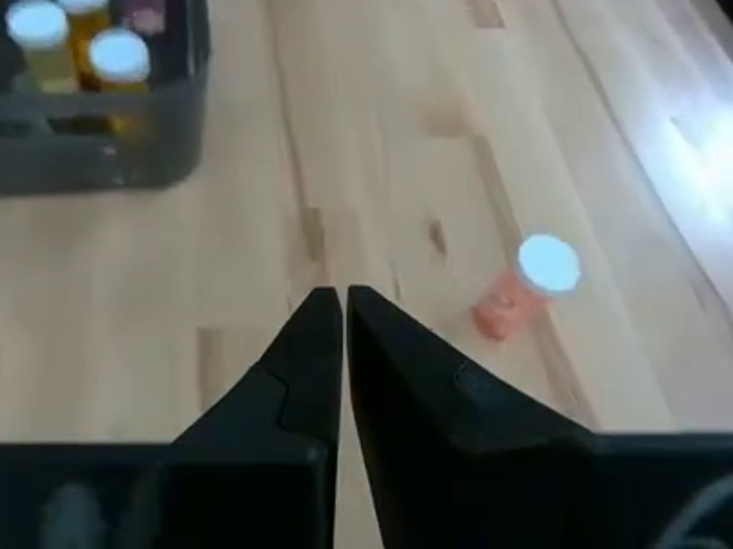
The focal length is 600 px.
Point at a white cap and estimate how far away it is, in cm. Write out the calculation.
Pixel: (547, 258)
Edges: (518, 250), (579, 280)
Span in pixels = √((579 − 518)² + (280 − 250)²) = 68 px
Real span ≈ 2.7 cm
Depth = focal length × real span ÷ span in pixels = 600 × 2.7 ÷ 68 = 23.8 cm
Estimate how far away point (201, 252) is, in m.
0.30
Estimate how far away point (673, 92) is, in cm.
39.8
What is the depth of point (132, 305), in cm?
28.1
